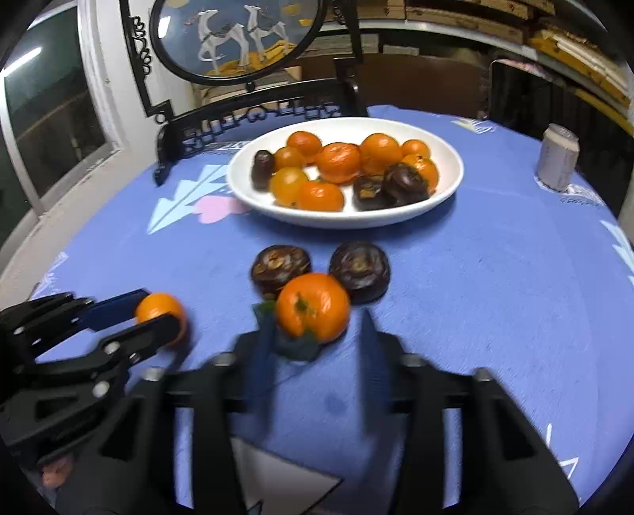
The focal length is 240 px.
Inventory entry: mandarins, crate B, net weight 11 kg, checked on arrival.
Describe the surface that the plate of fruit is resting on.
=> It rests on a table with a blue, patterned covering.
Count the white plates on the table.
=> There is one white plate.
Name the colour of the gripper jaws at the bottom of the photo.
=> Black
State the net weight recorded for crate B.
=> 11 kg
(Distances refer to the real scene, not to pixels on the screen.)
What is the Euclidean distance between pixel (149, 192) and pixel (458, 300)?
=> 17.4 in
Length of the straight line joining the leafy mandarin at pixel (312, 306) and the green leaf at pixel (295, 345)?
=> 0.8 in
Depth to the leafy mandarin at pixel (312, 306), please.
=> 4.7 in
